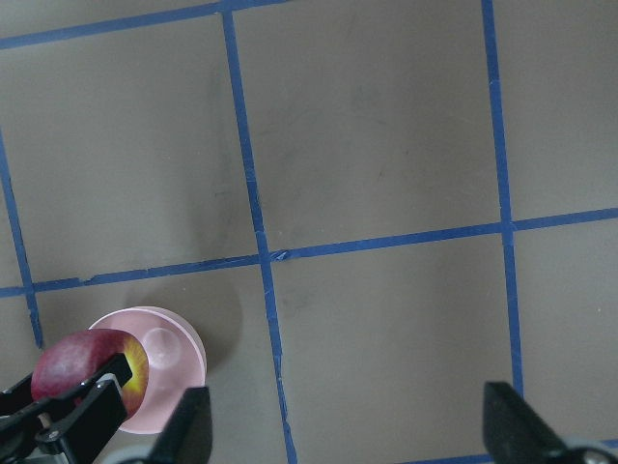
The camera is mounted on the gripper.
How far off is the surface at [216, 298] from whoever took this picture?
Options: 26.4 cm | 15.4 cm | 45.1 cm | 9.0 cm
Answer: 45.1 cm
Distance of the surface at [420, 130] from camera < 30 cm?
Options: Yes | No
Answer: No
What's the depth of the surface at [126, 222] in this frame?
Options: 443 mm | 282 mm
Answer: 443 mm
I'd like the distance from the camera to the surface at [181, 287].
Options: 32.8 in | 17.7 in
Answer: 17.7 in
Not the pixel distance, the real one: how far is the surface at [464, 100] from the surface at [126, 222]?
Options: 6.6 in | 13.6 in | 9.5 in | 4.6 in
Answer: 13.6 in
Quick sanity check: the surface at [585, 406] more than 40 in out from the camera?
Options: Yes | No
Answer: No
